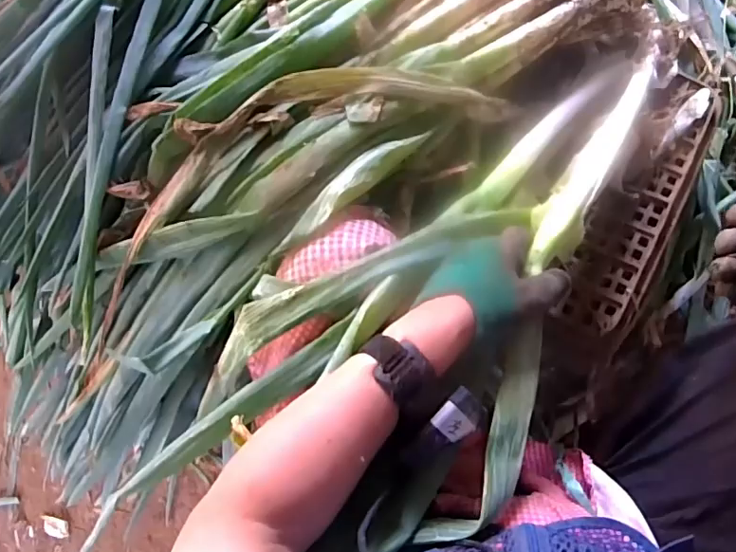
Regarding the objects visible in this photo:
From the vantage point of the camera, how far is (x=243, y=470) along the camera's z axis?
1.147ft

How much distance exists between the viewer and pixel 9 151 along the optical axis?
64.5 cm

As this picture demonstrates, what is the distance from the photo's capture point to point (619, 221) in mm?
640

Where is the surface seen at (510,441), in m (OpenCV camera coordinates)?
(0.106, 0.128, 0.427)

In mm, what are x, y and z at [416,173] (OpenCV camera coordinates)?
(50, -108, 609)

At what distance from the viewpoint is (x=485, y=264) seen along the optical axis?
0.446 metres

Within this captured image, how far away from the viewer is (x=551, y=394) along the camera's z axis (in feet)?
2.613

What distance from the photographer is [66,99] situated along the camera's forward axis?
62.3 centimetres

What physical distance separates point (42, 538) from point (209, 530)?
990mm

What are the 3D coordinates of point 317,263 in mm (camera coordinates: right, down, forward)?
(-43, -11, 498)

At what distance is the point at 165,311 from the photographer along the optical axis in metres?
0.570

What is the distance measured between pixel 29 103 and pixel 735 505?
2.867ft

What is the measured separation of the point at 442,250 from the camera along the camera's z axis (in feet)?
1.555

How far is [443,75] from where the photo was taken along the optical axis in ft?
1.850

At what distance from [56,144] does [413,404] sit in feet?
1.715
